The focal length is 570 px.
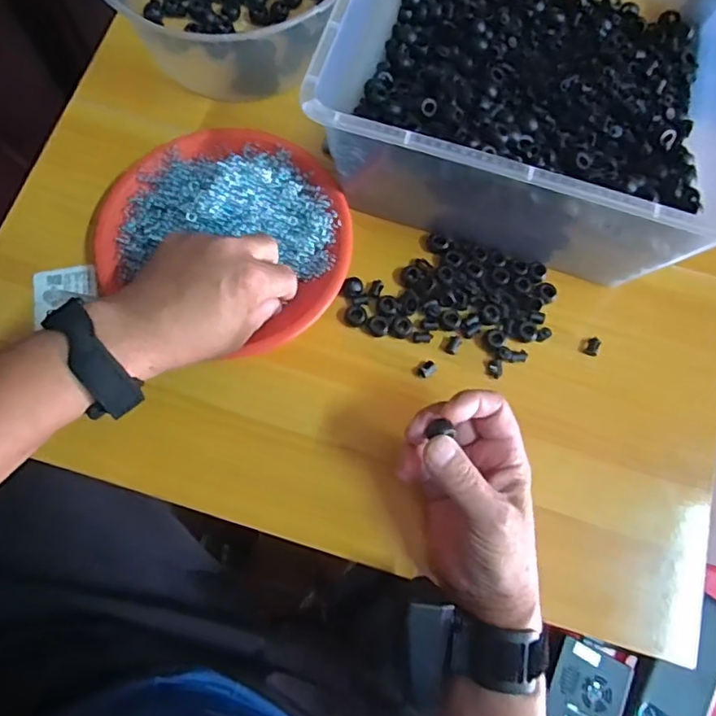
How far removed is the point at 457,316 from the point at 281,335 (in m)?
0.140

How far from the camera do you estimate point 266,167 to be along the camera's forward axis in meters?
0.444

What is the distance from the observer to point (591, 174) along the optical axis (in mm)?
421

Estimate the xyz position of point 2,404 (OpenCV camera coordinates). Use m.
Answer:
(-0.196, 0.025, 0.311)

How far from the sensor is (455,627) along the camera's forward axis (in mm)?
376

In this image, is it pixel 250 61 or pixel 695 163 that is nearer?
pixel 695 163

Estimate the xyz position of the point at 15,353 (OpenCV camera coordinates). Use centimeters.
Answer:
(-19.6, -0.4, 32.2)

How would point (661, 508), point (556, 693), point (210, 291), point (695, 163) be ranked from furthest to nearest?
1. point (556, 693)
2. point (661, 508)
3. point (695, 163)
4. point (210, 291)

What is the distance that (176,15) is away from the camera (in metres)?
0.511

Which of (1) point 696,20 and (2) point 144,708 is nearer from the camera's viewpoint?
(2) point 144,708

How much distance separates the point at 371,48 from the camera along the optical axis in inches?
18.18

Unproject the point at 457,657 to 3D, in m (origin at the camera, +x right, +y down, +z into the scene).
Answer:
(0.061, 0.184, 0.370)

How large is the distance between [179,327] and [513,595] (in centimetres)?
26.2

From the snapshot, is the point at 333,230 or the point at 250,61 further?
the point at 250,61

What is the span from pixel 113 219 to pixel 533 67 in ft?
1.222

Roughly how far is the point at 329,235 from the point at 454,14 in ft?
0.770

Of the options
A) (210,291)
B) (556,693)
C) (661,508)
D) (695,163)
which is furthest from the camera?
(556,693)

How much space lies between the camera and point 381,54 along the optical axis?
1.587ft

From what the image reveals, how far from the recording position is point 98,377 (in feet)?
1.084

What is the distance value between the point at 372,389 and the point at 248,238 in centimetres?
15.4

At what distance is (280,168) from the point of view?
0.449 m

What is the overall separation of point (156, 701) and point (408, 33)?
0.552 meters

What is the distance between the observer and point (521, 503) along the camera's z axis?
0.365 meters
